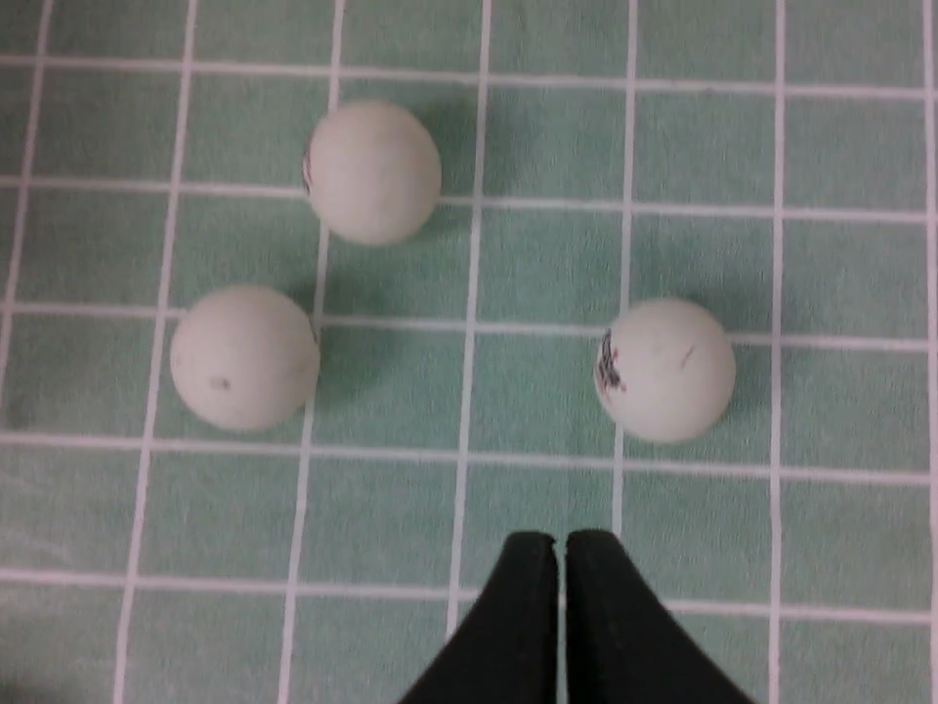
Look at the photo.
[request] More than 20 millimetres wide: is that true of the logo ball located at (667, 370)? Return JSON.
[reply] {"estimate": true}
[request] Camera distance of the logo ball located at (667, 370) (millimeters)? Return JSON.
[reply] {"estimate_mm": 243}
